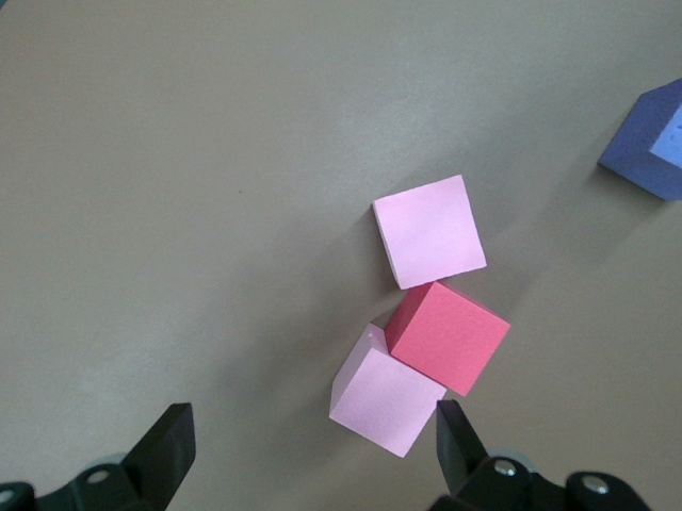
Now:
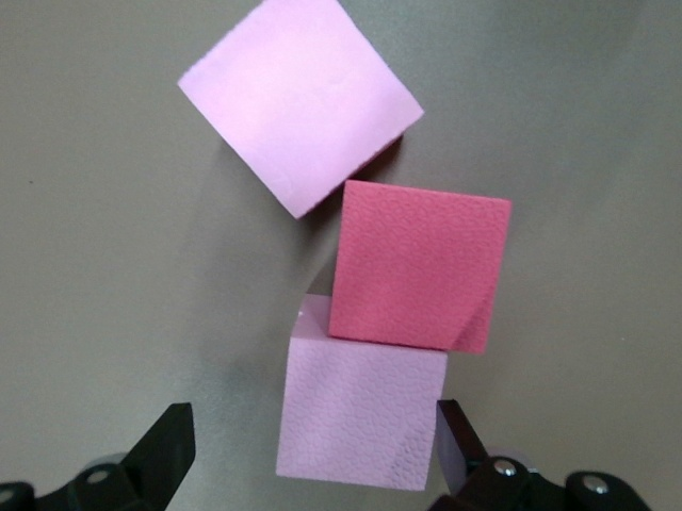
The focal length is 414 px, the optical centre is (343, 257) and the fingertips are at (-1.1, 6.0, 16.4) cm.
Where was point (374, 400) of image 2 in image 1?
[399, 398]
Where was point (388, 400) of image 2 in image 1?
[406, 401]
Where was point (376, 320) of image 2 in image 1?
[418, 356]
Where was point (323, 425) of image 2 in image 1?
[366, 400]
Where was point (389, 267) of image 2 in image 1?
[435, 332]
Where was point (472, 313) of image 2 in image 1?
[468, 373]
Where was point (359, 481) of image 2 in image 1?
[371, 439]
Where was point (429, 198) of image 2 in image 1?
[471, 307]
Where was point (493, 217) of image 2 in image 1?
[498, 329]
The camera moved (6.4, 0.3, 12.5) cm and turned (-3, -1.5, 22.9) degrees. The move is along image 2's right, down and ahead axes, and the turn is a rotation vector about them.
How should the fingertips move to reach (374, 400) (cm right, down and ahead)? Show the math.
Same point in image 1: (399, 398)
Lens distortion: small
Without the rotation = (399, 398) rotated by (3, 1.5, -22.9) degrees = (455, 341)
Disparity in x = 455 - 374 = 81 px
Pixels from centre = 455 - 343 = 112 px
Depth = (focal length × move right - pixels from centre × move ahead) / disparity = (414 × 6.4 - 112 × 12.5) / 81 = (2649.6 - 1400) / 81 = 1249.6 / 81 = 15.4 cm
Right of the camera = (x - centre x) × depth / focal length = (374 - 343) × 15.4 / 414 = 1.2 cm
Down from the camera = (y - centre y) × depth / focal length = (400 - 257) × 15.4 / 414 = 5.3 cm
From the fingertips = (right, down, depth) - fingertips = (1.2, 5.3, 15.4) - (-1.1, 6.0, 16.4) = (2.3, -0.7, -1.0) cm
Between the fingers? maybe
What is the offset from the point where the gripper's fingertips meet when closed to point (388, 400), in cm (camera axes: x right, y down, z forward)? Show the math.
Same point in image 1: (406, 401)
Lens distortion: small
Without the rotation = (406, 401) rotated by (3, 1.5, -22.9) degrees = (462, 341)
Disparity in x = 462 - 388 = 74 px
Pixels from centre = 462 - 343 = 119 px
Depth = (focal length × move right - pixels from centre × move ahead) / disparity = (414 × 6.4 - 119 × 12.5) / 74 = (2649.6 - 1487.5) / 74 = 1162.1 / 74 = 15.7 cm
Right of the camera = (x - centre x) × depth / focal length = (388 - 343) × 15.7 / 414 = 1.7 cm
Down from the camera = (y - centre y) × depth / focal length = (400 - 257) × 15.7 / 414 = 5.4 cm
From the fingertips = (right, down, depth) - fingertips = (1.7, 5.4, 15.7) - (-1.1, 6.0, 16.4) = (2.8, -0.6, -0.7) cm
Between the fingers? maybe
